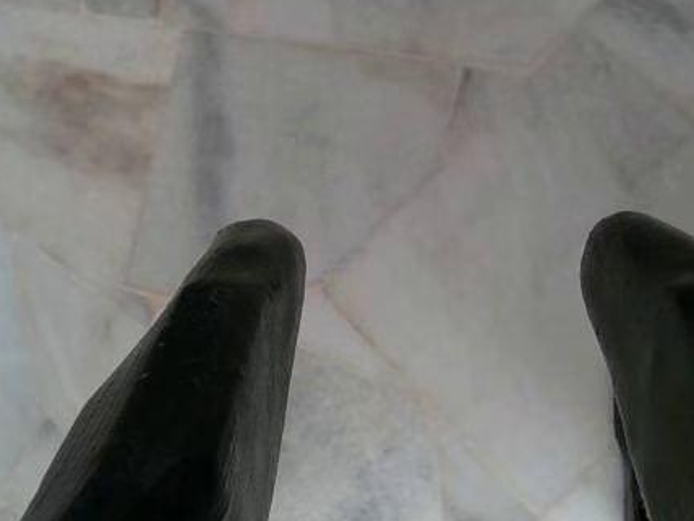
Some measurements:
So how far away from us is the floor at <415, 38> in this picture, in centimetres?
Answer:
That's 69.6 cm.
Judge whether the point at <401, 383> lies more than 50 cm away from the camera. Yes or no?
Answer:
yes
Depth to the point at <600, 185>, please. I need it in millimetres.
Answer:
It's roughly 631 mm from the lens.
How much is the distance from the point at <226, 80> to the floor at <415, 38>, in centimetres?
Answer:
Roughly 22.8 cm in a straight line.
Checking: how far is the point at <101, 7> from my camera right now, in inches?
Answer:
Approximately 33.0 in.
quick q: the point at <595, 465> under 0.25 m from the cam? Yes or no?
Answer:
no
